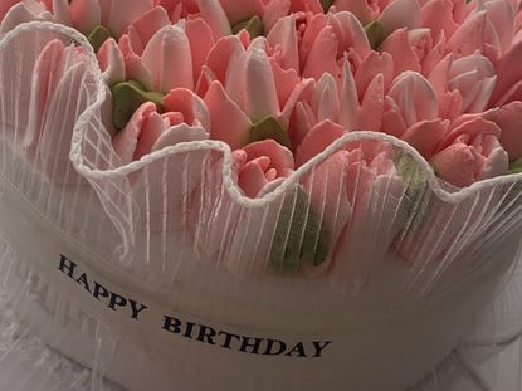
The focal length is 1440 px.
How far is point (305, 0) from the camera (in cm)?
41.5
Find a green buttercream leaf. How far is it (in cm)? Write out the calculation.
Position in the image: (298, 235)
Opposite edges: (294, 273), (302, 189)
Size in pixels = √((302 - 294)² + (273 - 189)²) = 84 px
Physical size ≈ 2.1 cm
Depth = focal length · physical size / size in pixels = 1440 · 2.1 / 84 = 36.0 cm
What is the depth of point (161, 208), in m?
0.368
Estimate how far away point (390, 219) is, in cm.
36.3
